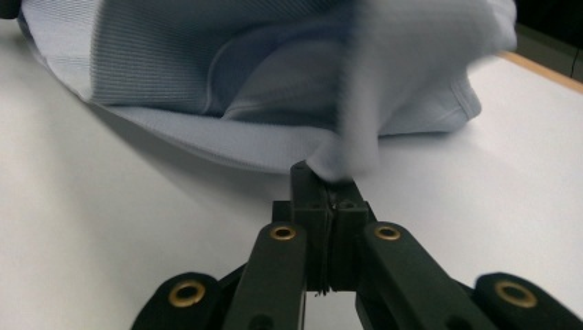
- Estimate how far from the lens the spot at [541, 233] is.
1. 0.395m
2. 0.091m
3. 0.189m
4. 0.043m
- 3
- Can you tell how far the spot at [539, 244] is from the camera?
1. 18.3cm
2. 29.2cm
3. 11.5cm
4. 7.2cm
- 1
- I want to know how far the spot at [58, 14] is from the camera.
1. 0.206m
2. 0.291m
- 1
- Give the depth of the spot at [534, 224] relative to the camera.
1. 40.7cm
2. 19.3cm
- 2
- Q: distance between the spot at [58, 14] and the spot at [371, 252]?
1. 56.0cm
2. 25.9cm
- 2
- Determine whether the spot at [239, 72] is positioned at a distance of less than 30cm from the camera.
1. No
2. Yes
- 2
